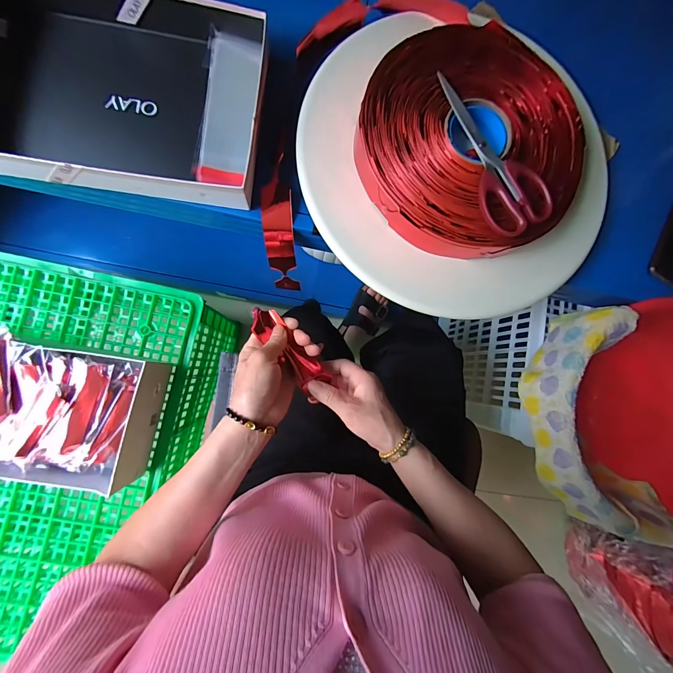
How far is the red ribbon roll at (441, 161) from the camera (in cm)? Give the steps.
Edges: (465, 25), (465, 259)
Physical span ~ 28.3 cm
Span in pixels = 259 - 25 = 234 px
Focal length ~ 320 px
Depth = focal length * physical span / span in pixels = 320 * 28.3 / 234 = 38.7 cm
